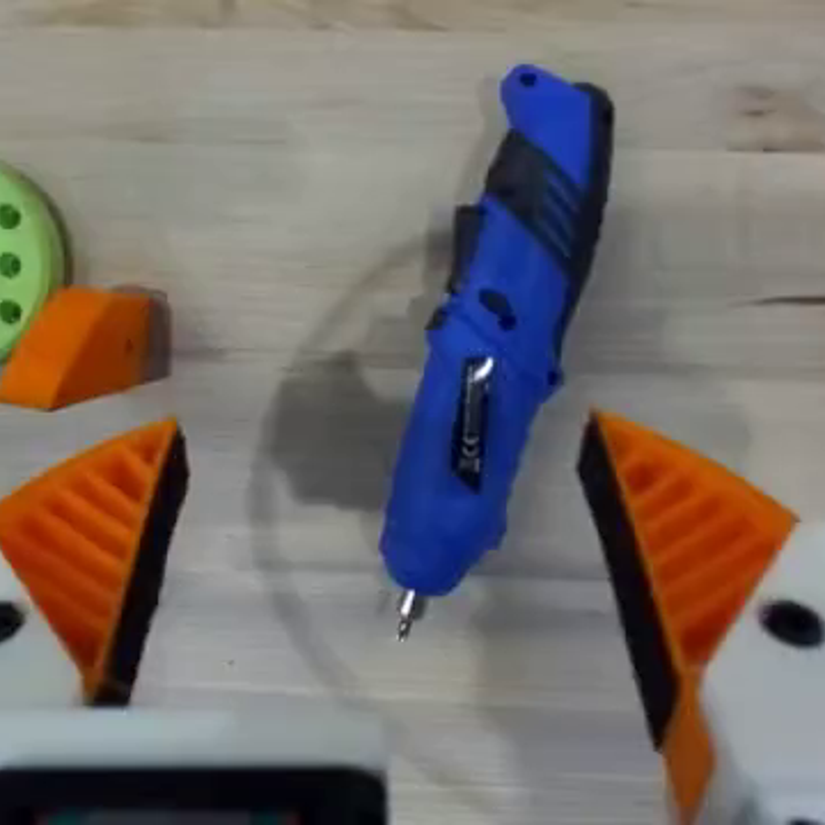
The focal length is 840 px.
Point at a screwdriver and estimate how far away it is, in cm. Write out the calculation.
Position in the image: (493, 344)
Edges: (427, 597), (566, 82)
Span in the image = sqrt((566 - 427)^2 + (597 - 82)^2) = 533 px
Real span ≈ 20.0 cm
Distance = focal length * real span / span in the image = 840 * 20.0 / 533 = 31.5 cm
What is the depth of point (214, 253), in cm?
35.3
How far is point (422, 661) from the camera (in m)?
0.367
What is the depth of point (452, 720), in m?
0.369
